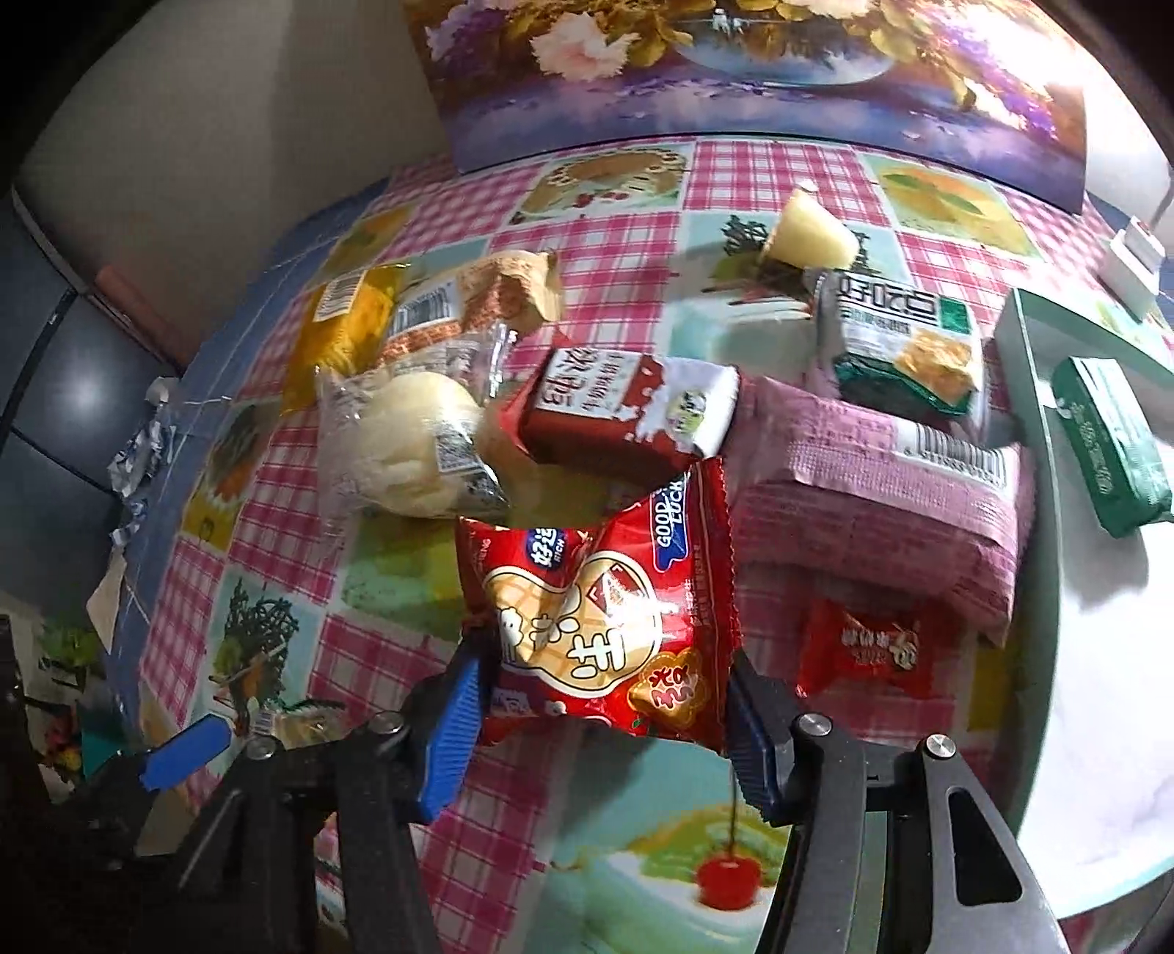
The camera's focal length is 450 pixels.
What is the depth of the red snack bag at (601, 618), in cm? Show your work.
Real span ~ 5.3 cm
Endpoints: (498, 630), (733, 603)
Span in pixels = sqrt((733 - 498)**2 + (630 - 603)**2) = 237 px
Distance = focal length * real span / span in pixels = 450 * 5.3 / 237 = 10.1 cm
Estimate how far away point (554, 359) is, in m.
0.15
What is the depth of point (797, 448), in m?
0.11
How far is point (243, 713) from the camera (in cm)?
16.6
